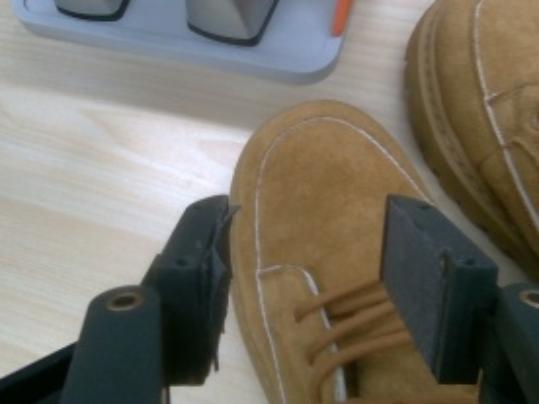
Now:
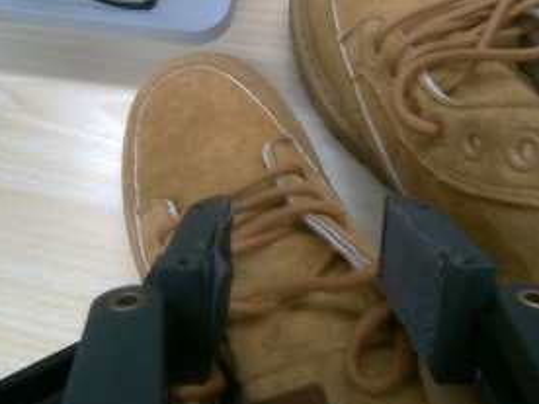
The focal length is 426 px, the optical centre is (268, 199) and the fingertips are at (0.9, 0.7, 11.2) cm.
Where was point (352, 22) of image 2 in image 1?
[504, 84]
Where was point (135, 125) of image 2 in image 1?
[257, 178]
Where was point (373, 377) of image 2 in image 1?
out of view
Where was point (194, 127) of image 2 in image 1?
[329, 188]
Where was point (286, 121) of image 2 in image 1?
[421, 184]
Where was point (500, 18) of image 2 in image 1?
out of view
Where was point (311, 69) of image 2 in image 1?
[436, 124]
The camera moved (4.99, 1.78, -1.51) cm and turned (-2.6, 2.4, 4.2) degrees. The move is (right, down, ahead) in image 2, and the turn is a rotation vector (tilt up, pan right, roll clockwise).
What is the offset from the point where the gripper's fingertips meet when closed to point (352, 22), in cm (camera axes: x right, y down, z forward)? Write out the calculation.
Match in image 1: (504, 84)
Lens distortion: small
Without the rotation = (504, 84) rotated by (2.6, -2.4, -4.2) degrees = (475, 49)
Parallax in x = 475 - 352 = 123 px
Pixels from centre = 475 - 268 = 207 px
Depth = (focal length · move right - pixels from centre · move ahead) / parallax = (426 · 4.99 - 207 · (-1.51)) / 123 = (2125.74 - (-312.57)) / 123 = 2438.31 / 123 = 19.8 cm
Right of the camera = (x - centre x) · depth / focal length = (352 - 268) · 19.8 / 426 = 3.9 cm
Down from the camera = (y - centre y) · depth / focal length = (22 - 199) · 19.8 / 426 = -8.2 cm
Offset = (right, down, depth) - fingertips = (3.9, -8.2, 19.8) - (0.9, 0.7, 11.2) = (3.0, -8.9, 8.6) cm
Would the fingertips close on that exact spot? no
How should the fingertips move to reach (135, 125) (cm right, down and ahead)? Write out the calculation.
Match in image 1: (257, 178)
Lens distortion: small
Without the rotation = (257, 178) rotated by (2.6, -2.4, -4.2) degrees = (237, 160)
Parallax in x = 237 - 135 = 102 px
Pixels from centre = 237 - 268 = -31 px
Depth = (focal length · move right - pixels from centre · move ahead) / parallax = (426 · 4.99 - (-31) · (-1.51)) / 102 = (2125.74 - 46.81) / 102 = 2078.93 / 102 = 20.4 cm
Right of the camera = (x - centre x) · depth / focal length = (135 - 268) · 20.4 / 426 = -6.4 cm
Down from the camera = (y - centre y) · depth / focal length = (125 - 199) · 20.4 / 426 = -3.5 cm
Offset = (right, down, depth) - fingertips = (-6.4, -3.5, 20.4) - (0.9, 0.7, 11.2) = (-7.3, -4.2, 9.2) cm
Would the fingertips close on that exact spot? no
